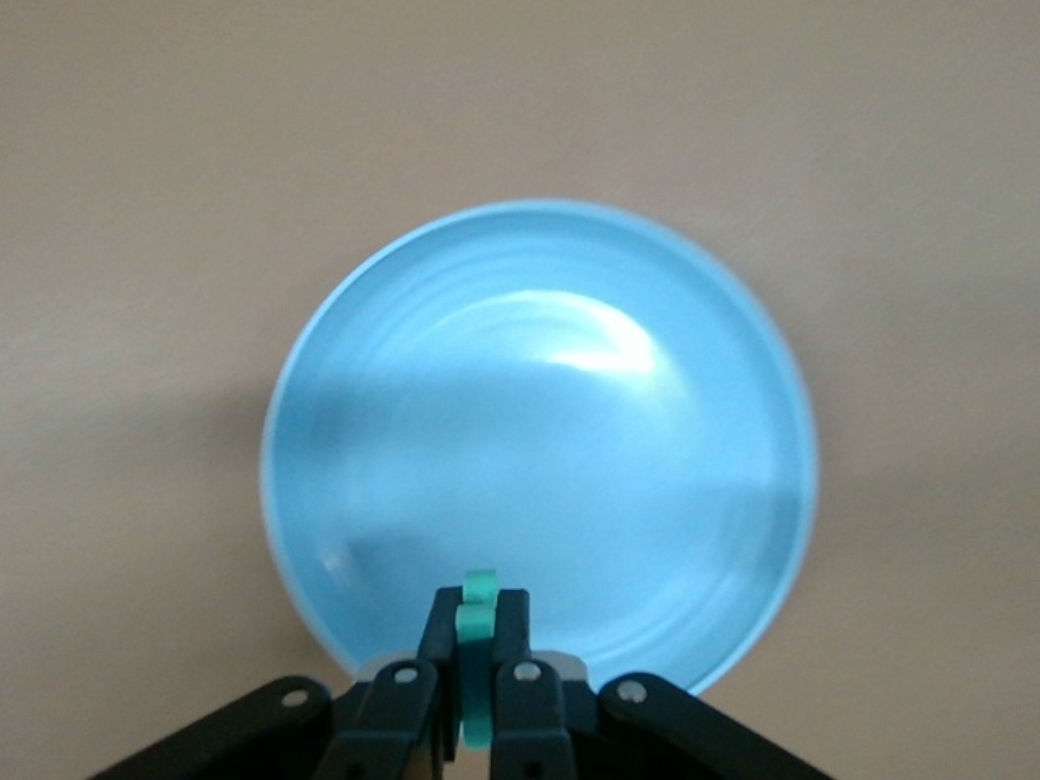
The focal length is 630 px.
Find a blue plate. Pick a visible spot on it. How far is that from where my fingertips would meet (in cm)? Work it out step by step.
Where the fingertips would meet: pixel (482, 621), depth ≈ 16.4 cm
Blue plate: pixel (540, 394), depth ≈ 24.2 cm
Forward = object depth - fingertip depth = 24.2 - 16.4 = 7.8 cm
Right of the fingertips ≈ 1.7 cm
Down from the fingertips ≈ -5.9 cm
Total distance = √(forward² + right² + down²) = √(7.8² + 1.7² + (-5.9)²) = 9.9 cm
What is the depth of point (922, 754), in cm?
25.4
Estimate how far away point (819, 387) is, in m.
0.244
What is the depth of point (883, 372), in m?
0.243
